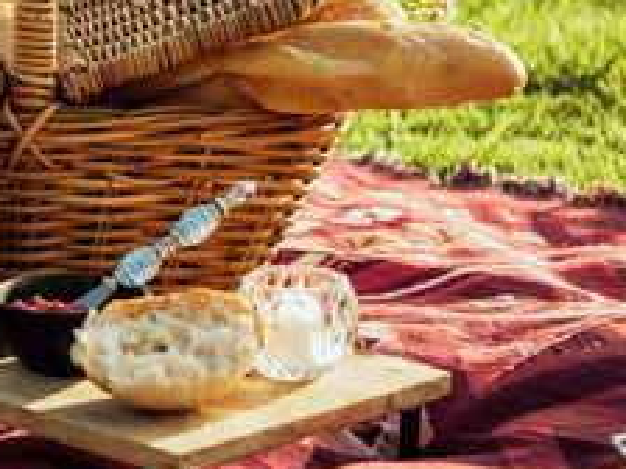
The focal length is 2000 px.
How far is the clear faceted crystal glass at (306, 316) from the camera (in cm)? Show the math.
Edge pixels: (300, 262), (300, 383)
Actual span ~ 15.4 cm
Span in pixels = 383 - 262 = 121 px
Distance from the camera = focal length * actual span / span in pixels = 2000 * 15.4 / 121 = 254.5 cm
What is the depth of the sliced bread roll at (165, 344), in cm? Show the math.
Edge pixels: (73, 361), (259, 337)
Actual span ~ 22.2 cm
Span in pixels = sqrt((259 - 73)**2 + (361 - 337)**2) = 188 px
Distance from the camera = focal length * actual span / span in pixels = 2000 * 22.2 / 188 = 236.2 cm
